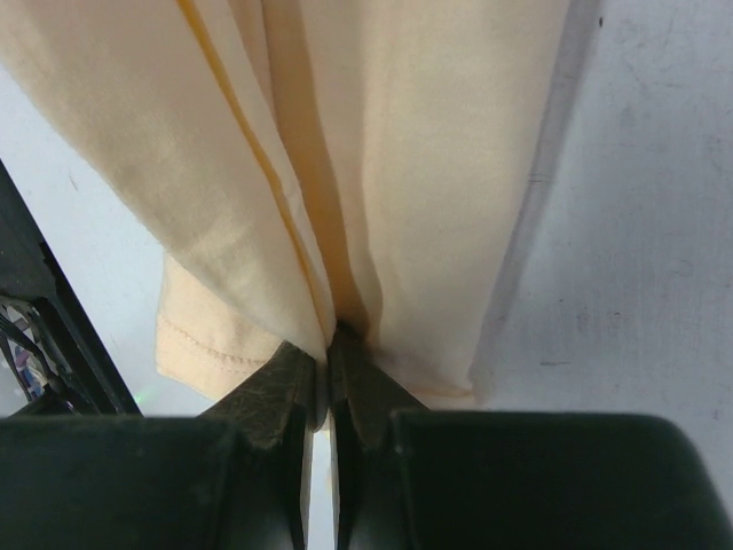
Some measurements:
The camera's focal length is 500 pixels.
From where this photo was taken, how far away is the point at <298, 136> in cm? Its depth is about 10.8 cm.
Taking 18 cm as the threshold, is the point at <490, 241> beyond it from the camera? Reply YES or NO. NO
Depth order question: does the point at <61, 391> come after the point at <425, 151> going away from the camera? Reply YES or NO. YES
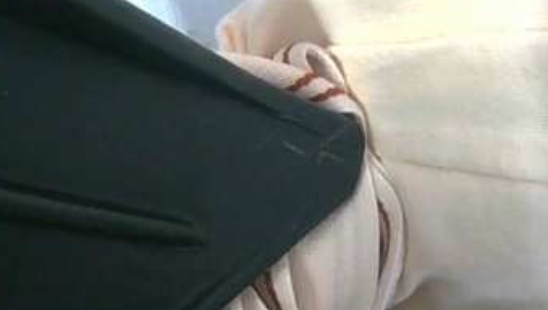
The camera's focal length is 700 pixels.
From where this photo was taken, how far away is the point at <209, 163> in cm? Its depth is about 9.9 cm.
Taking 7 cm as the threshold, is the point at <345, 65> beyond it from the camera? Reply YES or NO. YES
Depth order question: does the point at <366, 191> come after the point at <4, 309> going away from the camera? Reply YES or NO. YES
